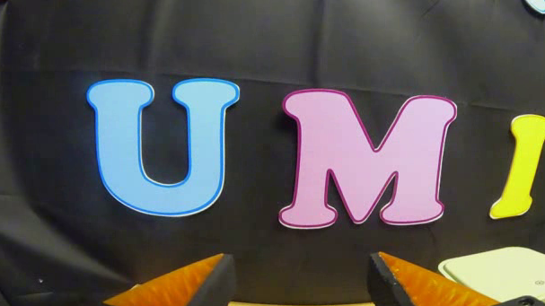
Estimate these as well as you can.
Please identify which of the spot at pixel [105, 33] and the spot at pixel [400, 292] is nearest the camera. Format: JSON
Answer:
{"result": "spot at pixel [400, 292]"}
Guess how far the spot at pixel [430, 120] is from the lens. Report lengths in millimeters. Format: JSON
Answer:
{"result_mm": 523}
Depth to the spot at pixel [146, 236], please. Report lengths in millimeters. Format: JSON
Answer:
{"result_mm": 586}
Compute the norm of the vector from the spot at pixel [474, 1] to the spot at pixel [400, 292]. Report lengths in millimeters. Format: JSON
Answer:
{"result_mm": 748}
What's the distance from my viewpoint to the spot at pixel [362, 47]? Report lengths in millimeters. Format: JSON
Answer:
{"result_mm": 513}
